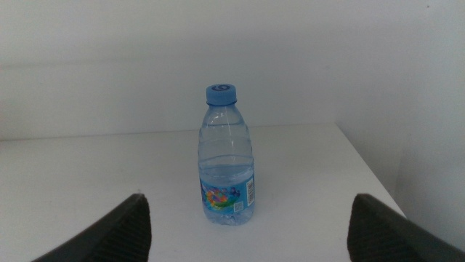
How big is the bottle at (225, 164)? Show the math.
True size ≈ 16.6 cm
Edges: (224, 84), (227, 224)
Size in pixels = sqrt((227 - 224)^2 + (224 - 84)^2) = 140 px
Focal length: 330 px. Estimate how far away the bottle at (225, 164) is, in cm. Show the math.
Distance from the camera = focal length * true size / size in pixels = 330 * 16.6 / 140 = 39.1 cm
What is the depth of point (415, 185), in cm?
63.0
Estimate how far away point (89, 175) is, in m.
0.512
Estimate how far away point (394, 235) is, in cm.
8.9
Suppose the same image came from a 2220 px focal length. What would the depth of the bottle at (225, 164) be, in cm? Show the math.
Distance from the camera = focal length * true size / size in pixels = 2220 * 16.6 / 140 = 263.2 cm
